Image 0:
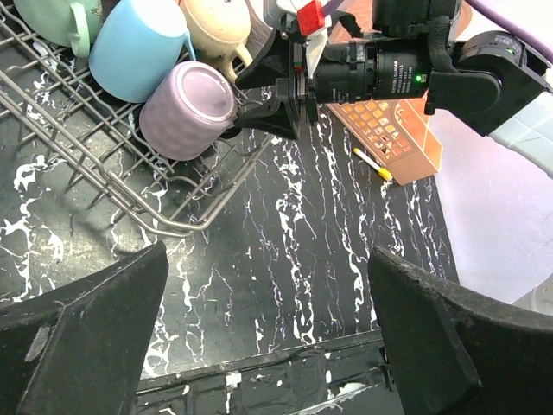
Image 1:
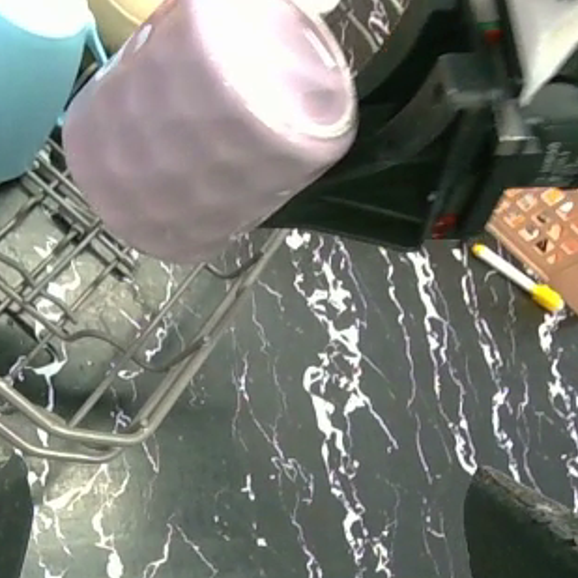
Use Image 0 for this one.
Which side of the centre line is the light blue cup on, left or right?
left
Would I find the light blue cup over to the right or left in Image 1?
left
